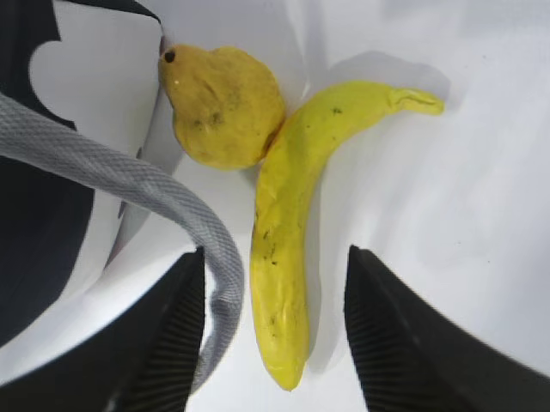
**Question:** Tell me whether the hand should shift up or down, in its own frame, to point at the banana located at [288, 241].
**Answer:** down

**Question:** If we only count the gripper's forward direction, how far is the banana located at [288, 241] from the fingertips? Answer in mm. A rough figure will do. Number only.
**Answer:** 107

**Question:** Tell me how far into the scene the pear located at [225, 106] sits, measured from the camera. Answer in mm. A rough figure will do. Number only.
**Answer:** 229

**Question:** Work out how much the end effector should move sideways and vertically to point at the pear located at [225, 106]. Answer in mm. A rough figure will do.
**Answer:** left: 23 and up: 20

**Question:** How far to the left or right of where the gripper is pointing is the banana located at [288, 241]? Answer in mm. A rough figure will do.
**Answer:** right: 11

